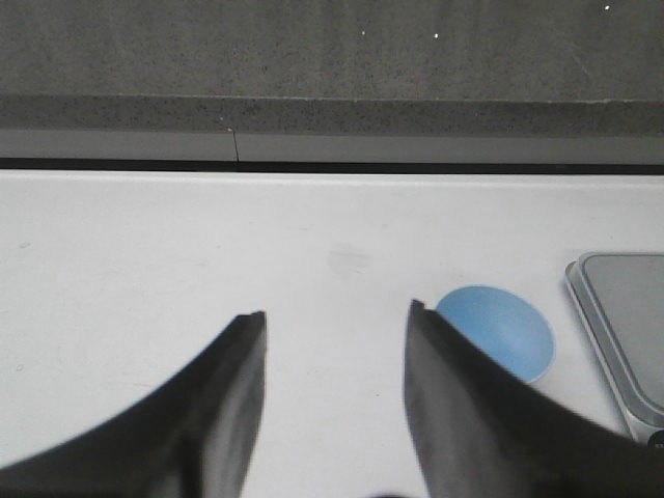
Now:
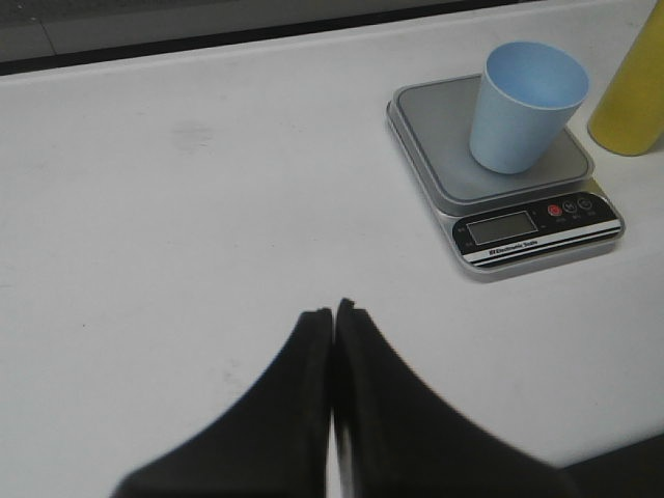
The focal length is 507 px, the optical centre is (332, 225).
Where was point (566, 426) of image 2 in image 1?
out of view
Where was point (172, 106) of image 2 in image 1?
[334, 226]
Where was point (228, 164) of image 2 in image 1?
[381, 298]
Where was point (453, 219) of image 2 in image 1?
[649, 429]
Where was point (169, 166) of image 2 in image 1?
[322, 289]
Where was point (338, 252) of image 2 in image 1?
hidden
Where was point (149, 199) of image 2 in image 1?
[297, 321]
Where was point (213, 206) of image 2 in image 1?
[360, 343]
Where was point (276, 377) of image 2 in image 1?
on the gripper
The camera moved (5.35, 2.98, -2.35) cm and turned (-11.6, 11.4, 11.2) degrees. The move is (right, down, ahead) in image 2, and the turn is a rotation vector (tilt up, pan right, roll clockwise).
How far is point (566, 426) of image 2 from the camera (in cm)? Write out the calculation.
Match in image 1: out of view, so can't triangulate
Estimated depth ≈ 34.4 cm
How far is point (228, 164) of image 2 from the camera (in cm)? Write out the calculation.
Match in image 1: (381, 298)
Lens distortion: small
Without the rotation = (381, 298) rotated by (11.6, -11.4, -11.2) degrees = (283, 194)
Shift in x = 283 - 228 = 55 px
Pixels from centre = 283 - 332 = -49 px
Depth = (focal length × move right - pixels from centre × move ahead) / shift = (507 × 5.35 - (-49) × (-2.35)) / 55 = (2712.45 - 115.15) / 55 = 2597.3 / 55 = 47.2 cm
